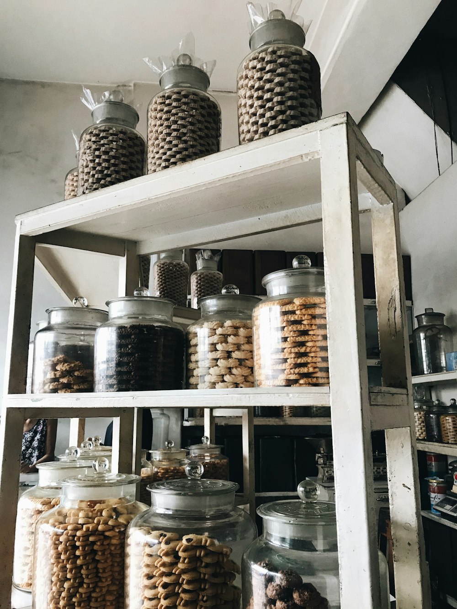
Compute the norm of the vector from the tall jar on top shelf seen at <292, 328> to the large glass jar seen at <277, 76>. [metres]
Answer:
0.59 m.
So how far away from us is the glass jar lid seen at <295, 278> in this picture, in metres?
Answer:
1.57 m.
whats closer to the camera the surface at <358, 523> or the large glass jar seen at <277, 76>
Answer:
The surface at <358, 523>.
Please verify whether the lens is less than 4.4 m from the surface at <166, 101>.
Answer:
Yes.
Find the depth of the tall jar on top shelf seen at <292, 328>. [metres]
Answer:
1.50 m.
